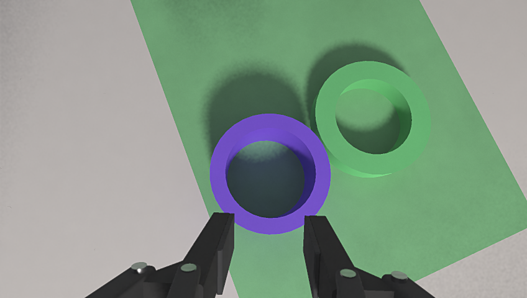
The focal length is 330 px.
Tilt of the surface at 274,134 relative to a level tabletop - 90°
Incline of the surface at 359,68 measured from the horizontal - 0°
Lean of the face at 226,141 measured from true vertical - 90°
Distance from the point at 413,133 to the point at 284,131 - 129 mm
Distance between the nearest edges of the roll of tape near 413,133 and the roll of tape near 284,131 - 10 mm
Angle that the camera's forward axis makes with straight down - 13°
